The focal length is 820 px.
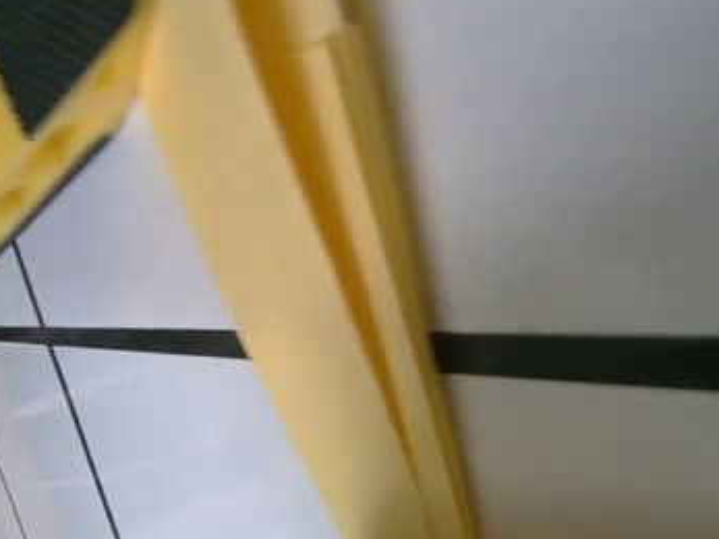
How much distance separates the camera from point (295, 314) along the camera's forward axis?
0.09m

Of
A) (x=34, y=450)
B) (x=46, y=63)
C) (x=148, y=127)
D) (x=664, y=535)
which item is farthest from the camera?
(x=34, y=450)

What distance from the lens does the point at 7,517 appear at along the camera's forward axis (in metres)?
0.27

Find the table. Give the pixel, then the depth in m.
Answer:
(684,137), 0.051 m

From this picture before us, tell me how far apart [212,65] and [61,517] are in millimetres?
167

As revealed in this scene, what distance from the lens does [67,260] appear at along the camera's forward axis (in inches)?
5.68

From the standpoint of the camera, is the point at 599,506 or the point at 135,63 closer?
the point at 599,506

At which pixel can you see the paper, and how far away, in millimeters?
(280, 239), 83 millimeters

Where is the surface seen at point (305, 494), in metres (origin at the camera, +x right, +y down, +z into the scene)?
(-0.007, 0.029, 0.103)

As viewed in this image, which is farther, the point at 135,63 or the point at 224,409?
the point at 224,409

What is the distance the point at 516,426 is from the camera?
2.73 inches

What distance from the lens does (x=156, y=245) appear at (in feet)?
0.37

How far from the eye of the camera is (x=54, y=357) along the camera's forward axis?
169mm

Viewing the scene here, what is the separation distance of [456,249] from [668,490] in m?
0.03

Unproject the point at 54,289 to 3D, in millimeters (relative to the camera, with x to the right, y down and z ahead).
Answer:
(-58, 4, 154)

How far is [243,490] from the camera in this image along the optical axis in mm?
117

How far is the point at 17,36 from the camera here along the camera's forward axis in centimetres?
8.2

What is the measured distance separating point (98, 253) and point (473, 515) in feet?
0.26

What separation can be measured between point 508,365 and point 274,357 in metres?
0.03
